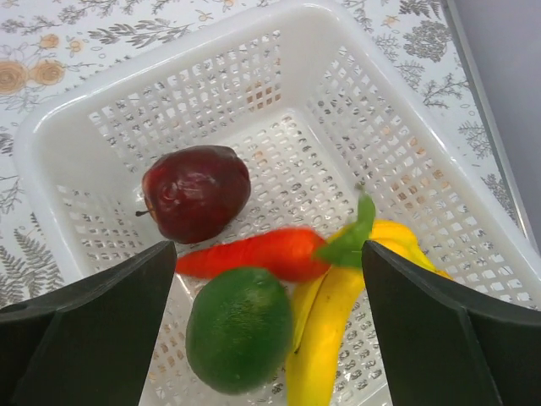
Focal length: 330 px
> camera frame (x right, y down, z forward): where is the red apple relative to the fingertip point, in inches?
[-2.1, -1.3, 3.7]
